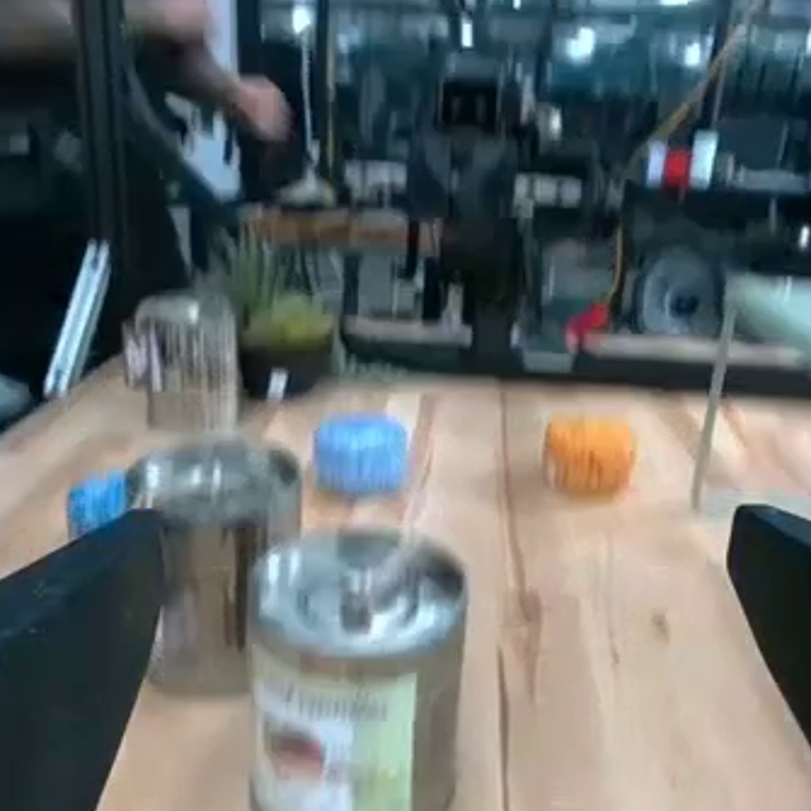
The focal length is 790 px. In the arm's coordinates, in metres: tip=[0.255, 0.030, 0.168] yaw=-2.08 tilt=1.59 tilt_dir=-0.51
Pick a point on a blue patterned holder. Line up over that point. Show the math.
Blue patterned holder: pixel (361, 441)
Spot straight below the gripper: below the picture
Error right in the picture ≈ -0.032 m
Error up in the picture ≈ 0.376 m
Picture right, in the arm's axes = (cos(yaw), sin(yaw)) = (cos(-2.08), sin(-2.08)) = (-0.487, -0.873)
Picture up, in the arm's axes = (-sin(yaw), cos(yaw)) = (0.873, -0.487)
Move = error right × picture right + error up × picture up = -0.032 × (-0.487, -0.873) + 0.376 × (0.873, -0.487) = (0.344, -0.155) m
Target = tip + move = (0.255, 0.030) + (0.344, -0.155) = (0.599, -0.125) m
Distance to move = √(0.344² + (-0.155)²) = 0.377 m
Lined up before moving (within 0.02 m)? 0.377 ≥ 0.02, so no
